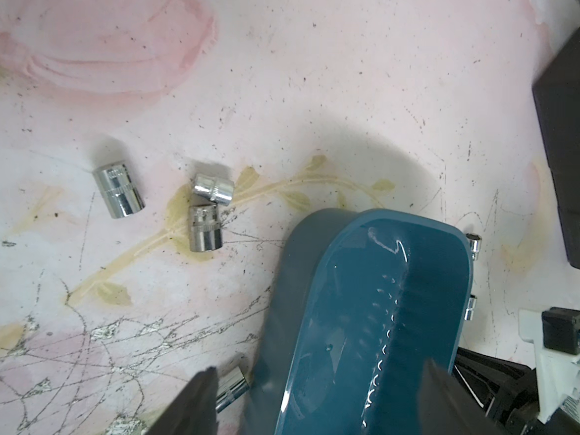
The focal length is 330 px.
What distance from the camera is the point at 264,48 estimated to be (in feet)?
0.717

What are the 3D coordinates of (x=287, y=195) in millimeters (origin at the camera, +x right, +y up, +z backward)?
(-1, 16, -249)

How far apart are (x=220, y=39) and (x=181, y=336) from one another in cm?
18.0

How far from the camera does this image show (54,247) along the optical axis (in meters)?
0.189

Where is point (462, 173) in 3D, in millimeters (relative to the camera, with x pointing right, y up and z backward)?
(187, 45, -344)

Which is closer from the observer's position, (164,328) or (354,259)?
(164,328)

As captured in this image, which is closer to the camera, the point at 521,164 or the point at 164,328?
the point at 164,328

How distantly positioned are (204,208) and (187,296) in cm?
5.9

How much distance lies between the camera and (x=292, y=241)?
24.3 centimetres

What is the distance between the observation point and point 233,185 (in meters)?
0.212

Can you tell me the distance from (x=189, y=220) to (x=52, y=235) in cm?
6.8

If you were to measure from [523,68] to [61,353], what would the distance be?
49.2cm

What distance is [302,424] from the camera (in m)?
0.299

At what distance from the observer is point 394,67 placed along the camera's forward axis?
272 millimetres

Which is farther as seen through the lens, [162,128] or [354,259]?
[354,259]

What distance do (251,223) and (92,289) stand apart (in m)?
0.098

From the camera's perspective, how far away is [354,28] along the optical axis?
0.808 ft

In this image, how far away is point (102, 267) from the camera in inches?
7.95

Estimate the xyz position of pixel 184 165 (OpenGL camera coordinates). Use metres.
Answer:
(-0.064, 0.030, -0.211)

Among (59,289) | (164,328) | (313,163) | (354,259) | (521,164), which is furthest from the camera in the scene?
(521,164)

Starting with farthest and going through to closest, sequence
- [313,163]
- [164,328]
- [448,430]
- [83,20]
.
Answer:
[313,163] > [164,328] > [83,20] > [448,430]

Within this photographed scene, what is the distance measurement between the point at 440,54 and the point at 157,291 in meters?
0.300

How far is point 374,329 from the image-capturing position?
1.044ft
